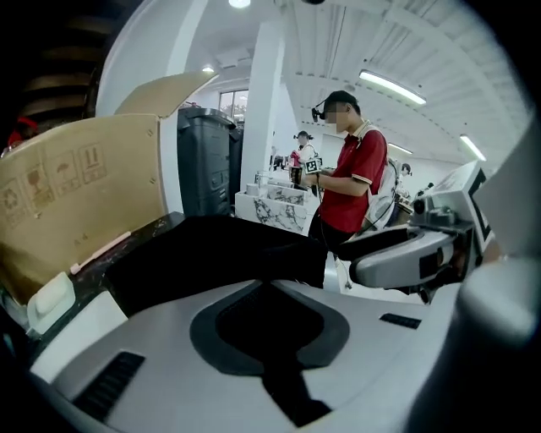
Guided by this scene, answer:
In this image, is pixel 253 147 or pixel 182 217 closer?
pixel 182 217

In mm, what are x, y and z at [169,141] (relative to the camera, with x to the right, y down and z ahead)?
(-444, -337, 437)

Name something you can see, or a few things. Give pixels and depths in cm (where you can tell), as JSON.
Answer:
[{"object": "grey bin", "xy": [207, 161], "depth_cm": 77.8}, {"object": "red shirt", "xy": [342, 211]}, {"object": "cardboard box", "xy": [76, 194]}, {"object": "black bag", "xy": [220, 254]}]

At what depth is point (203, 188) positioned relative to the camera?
2.681 ft

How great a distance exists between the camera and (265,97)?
0.900 metres

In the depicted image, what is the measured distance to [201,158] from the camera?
2.411ft

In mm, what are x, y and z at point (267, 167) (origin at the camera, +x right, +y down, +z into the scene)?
(-12, -517, 1273)

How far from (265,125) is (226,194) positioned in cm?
72.0

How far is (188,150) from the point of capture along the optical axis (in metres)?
0.659

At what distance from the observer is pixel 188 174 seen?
2.376ft

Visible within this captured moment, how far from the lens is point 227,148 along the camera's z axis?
1.009 metres

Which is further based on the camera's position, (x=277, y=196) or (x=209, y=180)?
(x=277, y=196)

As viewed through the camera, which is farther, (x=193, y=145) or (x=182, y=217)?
(x=193, y=145)

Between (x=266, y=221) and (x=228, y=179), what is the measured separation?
619 mm

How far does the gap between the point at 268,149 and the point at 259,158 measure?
14.2cm

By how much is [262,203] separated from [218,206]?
45.2cm

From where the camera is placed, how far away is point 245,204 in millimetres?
784

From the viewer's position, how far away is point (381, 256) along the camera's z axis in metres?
0.076
